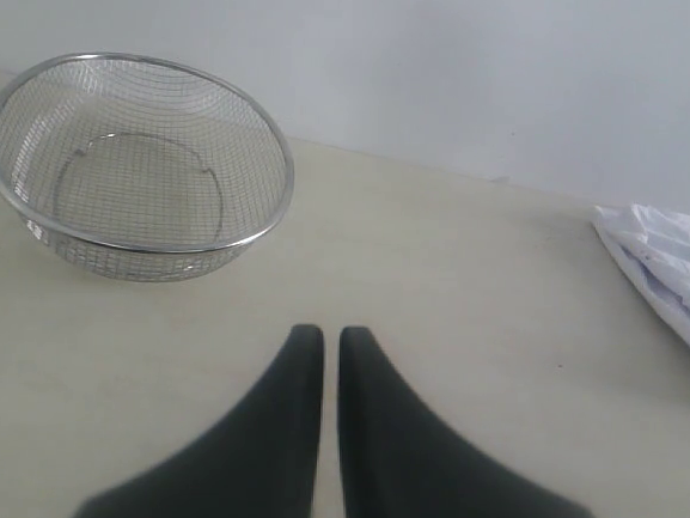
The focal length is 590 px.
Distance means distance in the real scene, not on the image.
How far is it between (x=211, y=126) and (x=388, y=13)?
0.700ft

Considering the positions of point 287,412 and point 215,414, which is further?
point 215,414

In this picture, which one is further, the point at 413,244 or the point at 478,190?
the point at 478,190

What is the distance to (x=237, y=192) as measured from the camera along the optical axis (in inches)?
20.36

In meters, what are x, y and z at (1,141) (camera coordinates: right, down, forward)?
(-0.228, -0.078, 0.390)

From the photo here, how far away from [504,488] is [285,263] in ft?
1.403

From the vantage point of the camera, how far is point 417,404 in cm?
8.1

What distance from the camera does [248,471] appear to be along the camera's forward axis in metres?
0.064

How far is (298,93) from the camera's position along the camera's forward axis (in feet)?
2.120

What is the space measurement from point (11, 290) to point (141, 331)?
0.086 meters

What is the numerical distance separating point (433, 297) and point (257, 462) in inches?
17.51

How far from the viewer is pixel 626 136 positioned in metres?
0.709

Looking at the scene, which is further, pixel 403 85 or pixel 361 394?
pixel 403 85

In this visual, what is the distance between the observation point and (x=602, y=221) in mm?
687

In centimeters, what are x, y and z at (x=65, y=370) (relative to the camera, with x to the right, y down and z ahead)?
(-15.9, 6.3, 33.9)

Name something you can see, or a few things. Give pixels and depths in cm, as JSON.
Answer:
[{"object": "bowl", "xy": [134, 169], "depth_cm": 51.7}, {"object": "shirt", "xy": [671, 270], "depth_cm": 58.8}]

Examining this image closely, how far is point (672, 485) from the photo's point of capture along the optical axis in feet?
1.327

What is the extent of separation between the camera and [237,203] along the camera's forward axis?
1.662 ft
